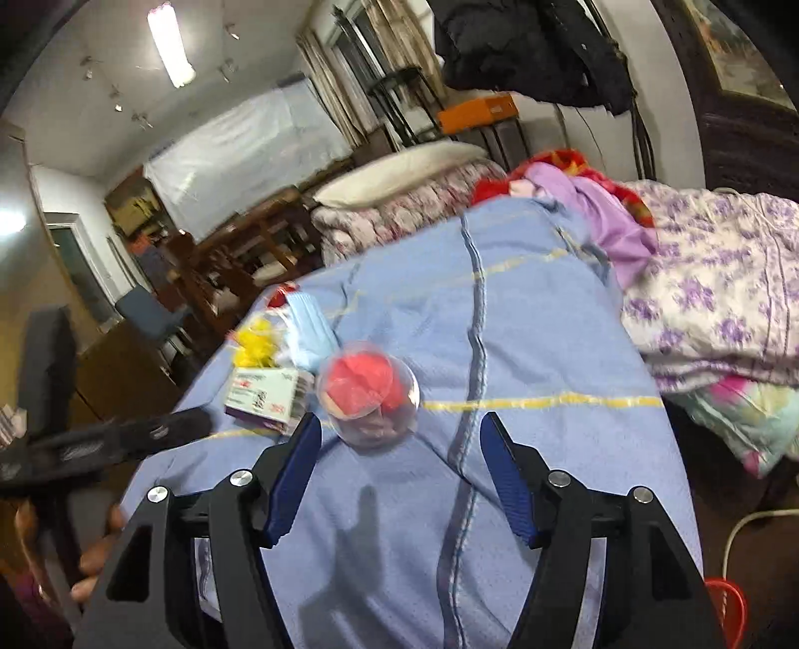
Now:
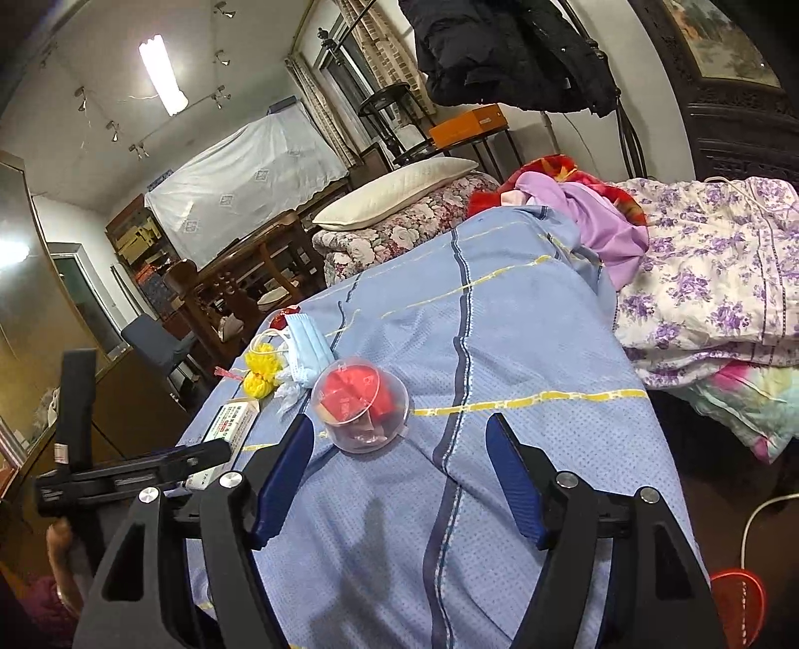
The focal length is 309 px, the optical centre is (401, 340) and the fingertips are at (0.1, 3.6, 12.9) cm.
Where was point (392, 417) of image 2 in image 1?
[402, 410]
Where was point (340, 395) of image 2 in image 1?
[348, 385]
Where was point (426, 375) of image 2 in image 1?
[437, 366]
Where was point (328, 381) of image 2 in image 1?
[334, 369]
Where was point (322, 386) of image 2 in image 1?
[328, 374]
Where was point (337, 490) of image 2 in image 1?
[341, 485]
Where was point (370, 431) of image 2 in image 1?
[378, 424]
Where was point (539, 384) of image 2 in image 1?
[556, 384]
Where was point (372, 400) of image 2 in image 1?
[384, 394]
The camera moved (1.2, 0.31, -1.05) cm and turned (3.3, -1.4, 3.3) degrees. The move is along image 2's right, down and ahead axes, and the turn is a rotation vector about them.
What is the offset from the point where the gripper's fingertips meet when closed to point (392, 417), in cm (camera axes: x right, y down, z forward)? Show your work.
Match in image 1: (402, 410)
Lens distortion: small
With the camera's turn undone = (402, 410) rotated by (-3.3, 1.4, -3.3) degrees = (414, 429)
Shift in x = 414 - 392 = 22 px
Pixels from centre = 414 - 401 = 13 px
Depth = (focal length × move right - pixels from centre × move ahead) / shift = (309 × 1.2 - 13 × (-1.05)) / 22 = (370.8 - (-13.65)) / 22 = 384.45 / 22 = 17.5 cm
Right of the camera = (x - centre x) × depth / focal length = (392 - 401) × 17.5 / 309 = -0.5 cm
Down from the camera = (y - centre y) × depth / focal length = (417 - 340) × 17.5 / 309 = 4.4 cm
Offset = (right, down, depth) - fingertips = (-0.5, 4.4, 17.5) - (0.1, 3.6, 12.9) = (-0.6, 0.8, 4.6) cm
Between the fingers? no
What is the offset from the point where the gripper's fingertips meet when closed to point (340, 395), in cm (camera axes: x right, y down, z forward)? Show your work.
Match in image 1: (348, 385)
Lens distortion: too large to triangulate
Estimated depth ≈ 16.5 cm
Right of the camera = (x - centre x) × depth / focal length = (340 - 401) × 16.5 / 309 = -3.3 cm
Down from the camera = (y - centre y) × depth / focal length = (395 - 340) × 16.5 / 309 = 2.9 cm
Offset = (right, down, depth) - fingertips = (-3.3, 2.9, 16.5) - (0.1, 3.6, 12.9) = (-3.4, -0.7, 3.6) cm
Between the fingers? no
